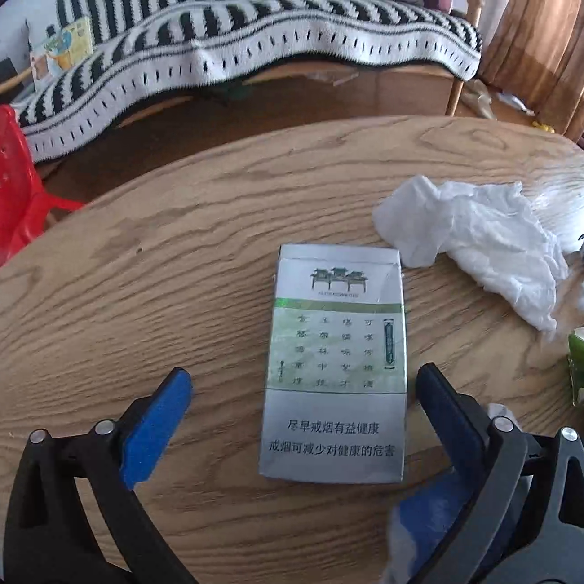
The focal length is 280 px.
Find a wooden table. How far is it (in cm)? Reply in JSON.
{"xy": [129, 288], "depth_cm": 13.2}
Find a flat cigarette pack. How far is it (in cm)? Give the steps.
Pixel: (336, 364)
Opposite edges: (267, 361), (407, 368)
Apparent size = sqrt((407 - 267)^2 + (368 - 361)^2) = 140 px
Real size: about 5.3 cm
Depth = focal length * real size / apparent size = 280 * 5.3 / 140 = 10.6 cm
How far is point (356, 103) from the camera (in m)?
0.982
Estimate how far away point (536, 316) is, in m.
0.113
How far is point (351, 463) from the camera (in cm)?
8.4
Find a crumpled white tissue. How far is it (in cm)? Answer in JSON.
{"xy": [475, 238], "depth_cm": 11.5}
